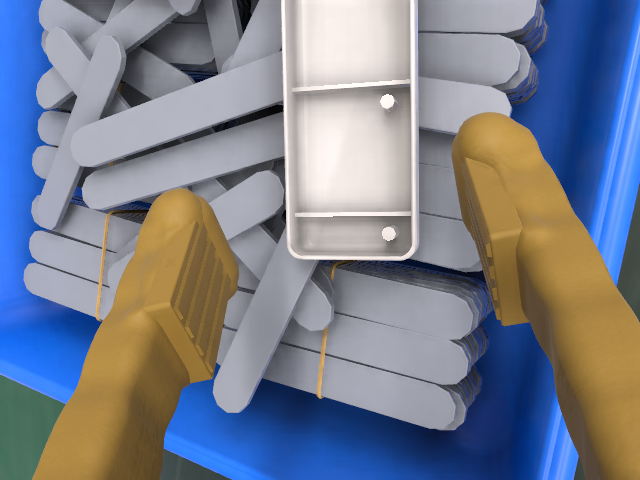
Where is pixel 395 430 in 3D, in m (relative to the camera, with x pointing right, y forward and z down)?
(0.031, 0.234, 0.078)

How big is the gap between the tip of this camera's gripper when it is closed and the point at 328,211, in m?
0.053

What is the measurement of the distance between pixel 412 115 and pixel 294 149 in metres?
0.040

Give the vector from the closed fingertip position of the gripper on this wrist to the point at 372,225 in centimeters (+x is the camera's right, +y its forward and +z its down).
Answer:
(1.3, 4.9, 0.2)

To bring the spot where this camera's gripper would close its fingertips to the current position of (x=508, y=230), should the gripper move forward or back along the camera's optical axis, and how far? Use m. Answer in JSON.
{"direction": "back", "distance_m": 0.041}

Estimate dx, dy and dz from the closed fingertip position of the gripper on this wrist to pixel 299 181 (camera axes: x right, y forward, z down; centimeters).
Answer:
(-1.1, 5.4, -1.2)

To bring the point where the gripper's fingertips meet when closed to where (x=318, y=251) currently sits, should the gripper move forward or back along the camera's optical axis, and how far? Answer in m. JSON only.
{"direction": "forward", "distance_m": 0.053}

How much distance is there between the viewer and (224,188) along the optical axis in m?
0.213

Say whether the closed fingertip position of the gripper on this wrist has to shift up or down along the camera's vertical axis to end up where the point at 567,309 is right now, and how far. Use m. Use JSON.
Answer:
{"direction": "down", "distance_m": 0.017}

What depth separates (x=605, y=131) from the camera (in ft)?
0.507

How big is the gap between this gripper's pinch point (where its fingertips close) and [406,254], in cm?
4.4

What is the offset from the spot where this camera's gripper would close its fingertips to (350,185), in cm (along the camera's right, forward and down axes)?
(0.6, 5.0, -1.1)

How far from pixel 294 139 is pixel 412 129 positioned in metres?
0.039

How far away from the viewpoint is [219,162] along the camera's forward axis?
209mm

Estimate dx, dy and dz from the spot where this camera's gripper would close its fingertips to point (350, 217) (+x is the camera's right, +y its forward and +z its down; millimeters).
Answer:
(6, 51, 0)

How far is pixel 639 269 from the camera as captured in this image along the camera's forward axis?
200 mm

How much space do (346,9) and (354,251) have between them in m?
0.077

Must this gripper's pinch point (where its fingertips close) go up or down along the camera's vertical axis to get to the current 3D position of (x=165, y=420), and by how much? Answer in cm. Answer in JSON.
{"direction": "down", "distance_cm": 4.0}

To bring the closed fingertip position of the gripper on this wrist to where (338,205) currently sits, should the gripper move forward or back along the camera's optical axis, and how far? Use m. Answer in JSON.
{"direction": "forward", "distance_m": 0.052}

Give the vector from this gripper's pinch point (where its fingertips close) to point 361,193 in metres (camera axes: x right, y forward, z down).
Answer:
(0.009, 0.050, -0.008)
